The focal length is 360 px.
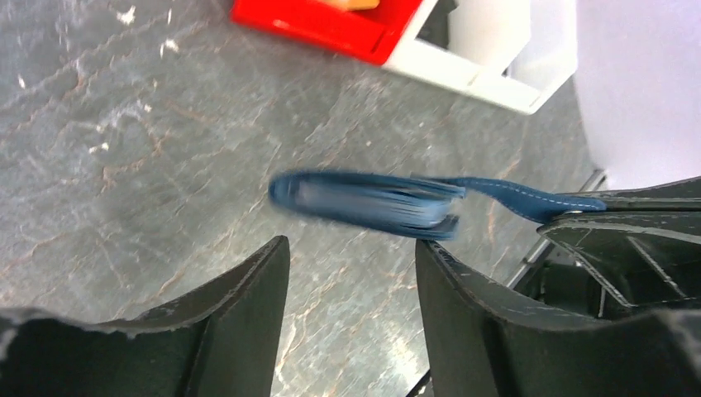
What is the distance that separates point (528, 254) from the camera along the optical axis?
1.546 ft

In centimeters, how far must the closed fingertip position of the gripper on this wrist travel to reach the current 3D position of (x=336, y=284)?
14.2

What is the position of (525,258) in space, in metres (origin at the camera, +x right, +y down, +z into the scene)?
(0.221, 0.077, 0.465)

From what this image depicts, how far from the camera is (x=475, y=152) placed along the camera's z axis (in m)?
0.40

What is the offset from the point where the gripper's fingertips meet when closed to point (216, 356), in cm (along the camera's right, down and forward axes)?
(-2.7, 1.4, -7.5)

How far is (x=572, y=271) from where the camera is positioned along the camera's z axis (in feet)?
1.45

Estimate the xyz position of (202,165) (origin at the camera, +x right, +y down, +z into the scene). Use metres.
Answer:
(-0.096, -0.022, 0.223)

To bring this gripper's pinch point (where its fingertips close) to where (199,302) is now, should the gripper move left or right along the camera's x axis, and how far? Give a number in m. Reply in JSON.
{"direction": "left", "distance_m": 0.035}

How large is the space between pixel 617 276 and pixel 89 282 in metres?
0.27

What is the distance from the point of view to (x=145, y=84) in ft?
0.67

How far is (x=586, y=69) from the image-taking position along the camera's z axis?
0.59 metres

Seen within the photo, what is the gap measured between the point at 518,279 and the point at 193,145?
1.344 ft

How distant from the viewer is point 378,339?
0.31 meters

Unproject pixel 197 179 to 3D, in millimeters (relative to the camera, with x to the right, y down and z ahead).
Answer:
(-99, -12, 221)

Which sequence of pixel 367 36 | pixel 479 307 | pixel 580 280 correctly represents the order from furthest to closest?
pixel 580 280 → pixel 367 36 → pixel 479 307

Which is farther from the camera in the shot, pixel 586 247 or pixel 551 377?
pixel 586 247

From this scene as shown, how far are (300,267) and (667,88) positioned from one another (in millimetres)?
613

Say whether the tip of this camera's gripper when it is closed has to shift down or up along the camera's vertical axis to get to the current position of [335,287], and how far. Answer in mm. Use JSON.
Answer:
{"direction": "down", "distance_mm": 50}

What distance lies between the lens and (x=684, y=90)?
1.704 ft

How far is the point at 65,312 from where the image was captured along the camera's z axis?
18.0cm

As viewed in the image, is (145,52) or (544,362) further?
(145,52)

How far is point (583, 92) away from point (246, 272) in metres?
0.68

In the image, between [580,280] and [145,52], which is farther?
[580,280]

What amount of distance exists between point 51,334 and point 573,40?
0.48 metres

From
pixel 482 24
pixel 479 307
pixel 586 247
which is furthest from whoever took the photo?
pixel 482 24

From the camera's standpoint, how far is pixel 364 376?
29.6cm

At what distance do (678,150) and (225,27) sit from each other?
67.8cm
